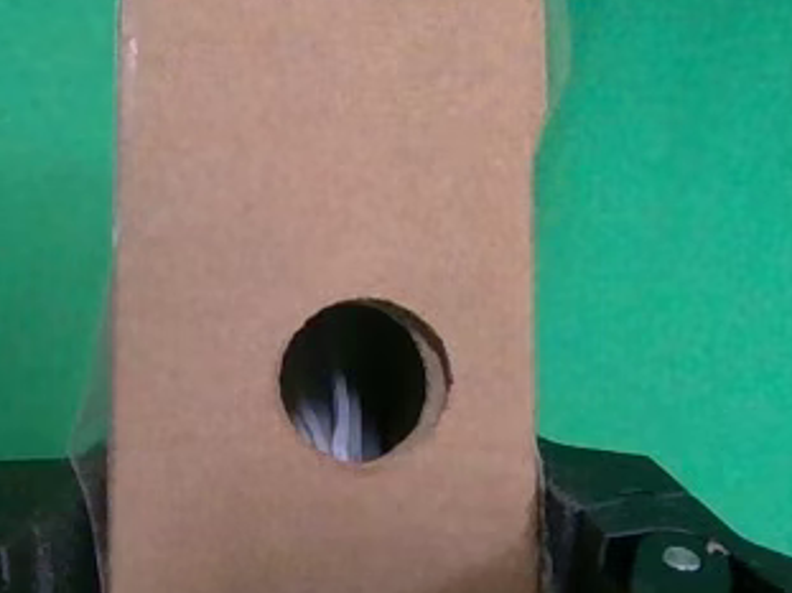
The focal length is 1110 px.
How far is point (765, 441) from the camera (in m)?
0.380
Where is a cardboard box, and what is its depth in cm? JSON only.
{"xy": [332, 39], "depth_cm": 13.0}
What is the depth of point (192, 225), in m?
0.128
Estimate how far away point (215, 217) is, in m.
0.128
